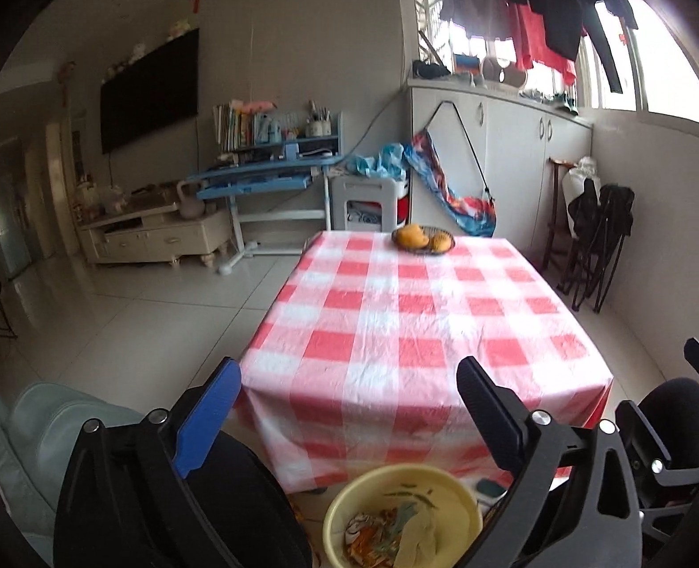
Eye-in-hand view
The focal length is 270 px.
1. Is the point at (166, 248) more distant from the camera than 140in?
no
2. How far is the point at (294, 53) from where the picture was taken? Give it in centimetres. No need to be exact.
119cm
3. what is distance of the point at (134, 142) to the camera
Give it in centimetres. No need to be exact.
150cm
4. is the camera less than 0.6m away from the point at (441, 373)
yes
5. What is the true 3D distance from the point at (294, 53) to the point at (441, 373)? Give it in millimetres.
1795mm
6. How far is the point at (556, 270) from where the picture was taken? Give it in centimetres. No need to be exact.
136cm
